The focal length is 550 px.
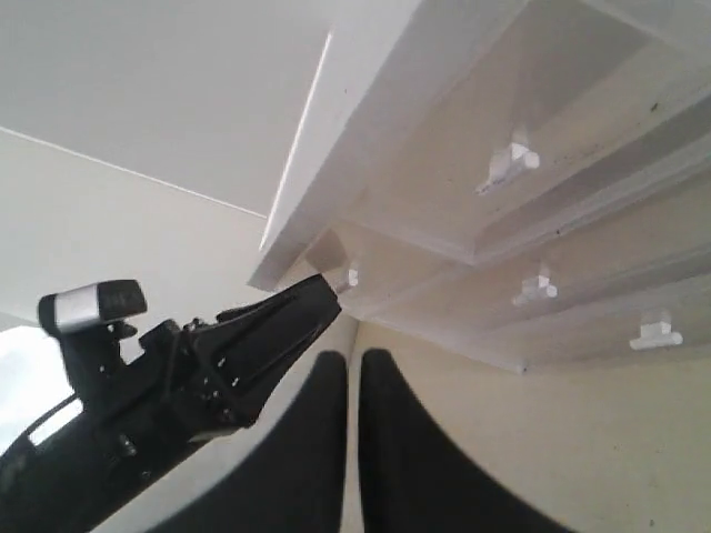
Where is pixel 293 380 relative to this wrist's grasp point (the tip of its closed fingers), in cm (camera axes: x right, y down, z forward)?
(-9.2, 18.7, 74.6)

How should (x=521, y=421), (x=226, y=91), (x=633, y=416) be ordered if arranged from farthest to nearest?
(x=226, y=91) → (x=521, y=421) → (x=633, y=416)

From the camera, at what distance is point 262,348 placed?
0.286m

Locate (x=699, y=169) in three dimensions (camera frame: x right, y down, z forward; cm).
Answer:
(11.0, -2.3, 17.6)

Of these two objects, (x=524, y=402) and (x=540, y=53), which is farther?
(x=524, y=402)

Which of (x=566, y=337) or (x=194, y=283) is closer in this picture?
(x=566, y=337)

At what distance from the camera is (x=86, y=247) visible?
2.944 feet

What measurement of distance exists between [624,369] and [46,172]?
88.9 cm

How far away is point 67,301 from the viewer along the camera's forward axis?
0.971ft

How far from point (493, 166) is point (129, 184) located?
2.743 feet

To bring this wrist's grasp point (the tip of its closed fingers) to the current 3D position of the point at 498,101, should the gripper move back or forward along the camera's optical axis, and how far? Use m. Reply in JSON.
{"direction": "forward", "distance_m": 0.048}

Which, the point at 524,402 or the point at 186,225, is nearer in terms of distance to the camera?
the point at 524,402

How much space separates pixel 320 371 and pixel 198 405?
19.4cm

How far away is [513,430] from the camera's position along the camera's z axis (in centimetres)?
43.2

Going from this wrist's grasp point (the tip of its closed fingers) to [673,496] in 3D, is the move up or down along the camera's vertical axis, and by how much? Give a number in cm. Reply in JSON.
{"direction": "down", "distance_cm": 10.1}

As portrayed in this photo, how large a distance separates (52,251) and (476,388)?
71.9 cm

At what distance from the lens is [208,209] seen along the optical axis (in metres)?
0.935

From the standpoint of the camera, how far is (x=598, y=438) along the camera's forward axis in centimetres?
34.9

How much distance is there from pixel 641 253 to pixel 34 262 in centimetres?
90.3

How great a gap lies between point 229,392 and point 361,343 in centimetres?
59.9

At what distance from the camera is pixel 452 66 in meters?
0.154

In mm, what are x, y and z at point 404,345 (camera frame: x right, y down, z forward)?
(66, 131, 693)

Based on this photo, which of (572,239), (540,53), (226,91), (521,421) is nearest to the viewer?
(540,53)

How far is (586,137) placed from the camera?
17.6 centimetres

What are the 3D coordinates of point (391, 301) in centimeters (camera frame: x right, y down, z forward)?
(2.7, 4.1, 37.8)

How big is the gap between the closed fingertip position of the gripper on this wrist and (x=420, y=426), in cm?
3.6

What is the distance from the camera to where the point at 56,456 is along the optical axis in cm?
29.1
